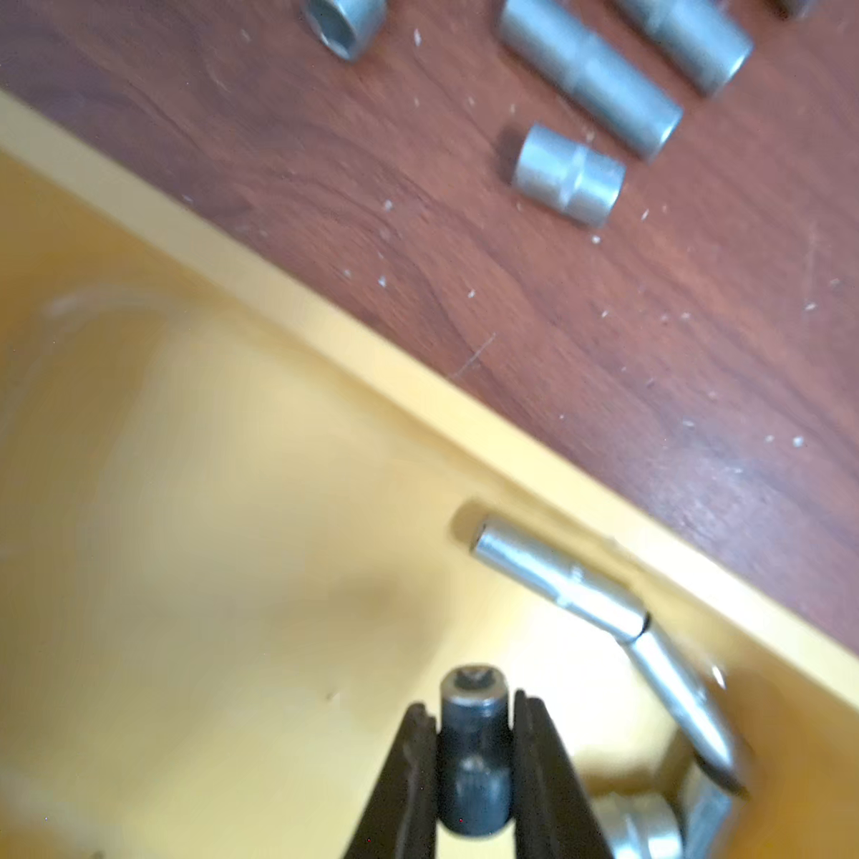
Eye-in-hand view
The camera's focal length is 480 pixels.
What's the physical length of the short socket located at 567,177?
1) 0.5 centimetres
2) 5.1 centimetres
3) 2.4 centimetres
4) 1.1 centimetres
3) 2.4 centimetres
